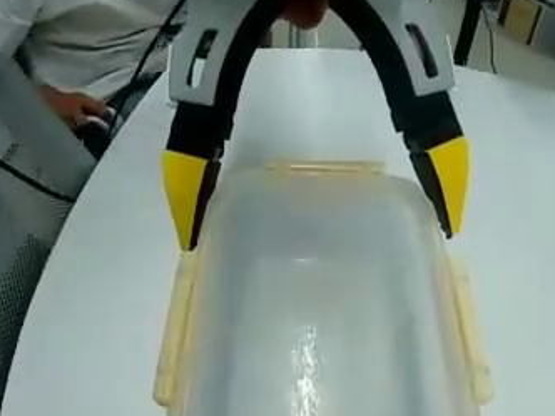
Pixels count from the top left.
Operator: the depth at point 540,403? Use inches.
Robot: roughly 5.7 inches
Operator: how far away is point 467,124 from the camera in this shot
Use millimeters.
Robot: roughly 356 millimeters
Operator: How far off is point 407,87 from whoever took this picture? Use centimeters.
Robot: roughly 14.0 centimeters
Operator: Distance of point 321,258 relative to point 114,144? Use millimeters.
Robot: roughly 268 millimeters
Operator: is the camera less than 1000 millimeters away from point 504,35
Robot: no
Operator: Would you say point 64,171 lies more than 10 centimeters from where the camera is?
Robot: yes
